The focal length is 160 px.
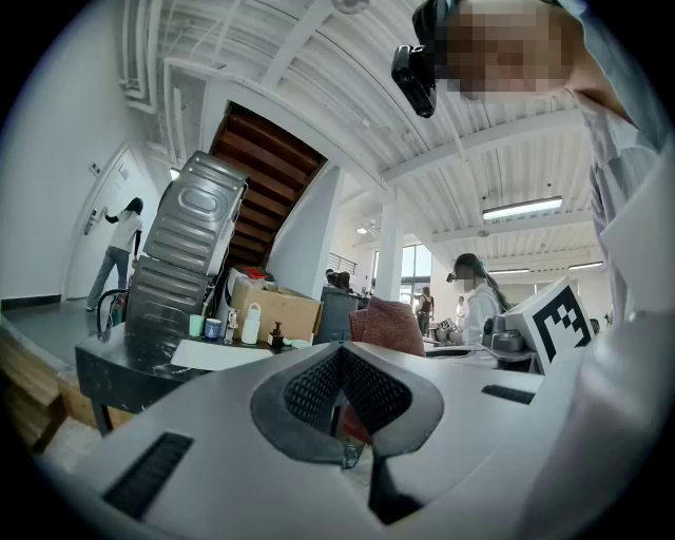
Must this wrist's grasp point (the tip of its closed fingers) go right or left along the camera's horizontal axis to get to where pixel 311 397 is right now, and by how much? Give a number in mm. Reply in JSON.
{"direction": "left", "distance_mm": 23}

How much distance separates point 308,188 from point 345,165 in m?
0.934

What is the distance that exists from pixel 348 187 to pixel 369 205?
0.619 meters

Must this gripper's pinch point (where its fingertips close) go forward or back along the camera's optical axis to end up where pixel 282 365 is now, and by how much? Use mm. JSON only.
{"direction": "back", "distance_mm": 34}

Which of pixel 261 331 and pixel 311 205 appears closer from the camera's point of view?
pixel 261 331

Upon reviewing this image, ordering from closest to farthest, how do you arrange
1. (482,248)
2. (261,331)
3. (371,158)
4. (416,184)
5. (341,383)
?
1. (341,383)
2. (261,331)
3. (371,158)
4. (416,184)
5. (482,248)

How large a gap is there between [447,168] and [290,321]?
2494 mm

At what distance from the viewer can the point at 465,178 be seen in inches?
66.81

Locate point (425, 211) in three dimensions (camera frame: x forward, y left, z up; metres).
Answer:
(2.618, -1.595, 1.010)

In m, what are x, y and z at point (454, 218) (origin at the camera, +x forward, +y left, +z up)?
(2.588, -2.212, 0.914)

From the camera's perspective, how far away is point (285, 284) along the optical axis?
6.272 ft

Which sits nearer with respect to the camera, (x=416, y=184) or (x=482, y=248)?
(x=416, y=184)

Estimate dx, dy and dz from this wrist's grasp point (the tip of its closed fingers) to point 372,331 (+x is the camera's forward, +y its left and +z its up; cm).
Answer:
(3.5, -2.5, -0.9)

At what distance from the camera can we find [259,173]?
1768mm

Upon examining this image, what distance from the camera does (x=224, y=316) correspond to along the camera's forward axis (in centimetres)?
142.8

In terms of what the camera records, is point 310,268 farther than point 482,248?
No

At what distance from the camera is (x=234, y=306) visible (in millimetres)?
963

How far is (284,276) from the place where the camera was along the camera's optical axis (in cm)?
200.7

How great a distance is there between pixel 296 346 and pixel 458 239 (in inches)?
139.25

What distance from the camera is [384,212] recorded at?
2223mm

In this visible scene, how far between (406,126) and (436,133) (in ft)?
1.118

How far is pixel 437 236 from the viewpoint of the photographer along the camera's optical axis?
3158 mm

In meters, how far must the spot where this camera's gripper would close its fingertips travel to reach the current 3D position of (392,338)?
0.056

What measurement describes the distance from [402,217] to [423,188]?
0.622 m

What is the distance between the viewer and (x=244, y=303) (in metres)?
0.826

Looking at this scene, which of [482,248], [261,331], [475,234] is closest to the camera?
[261,331]

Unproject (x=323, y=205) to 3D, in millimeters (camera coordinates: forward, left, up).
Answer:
(1768, 175, 712)
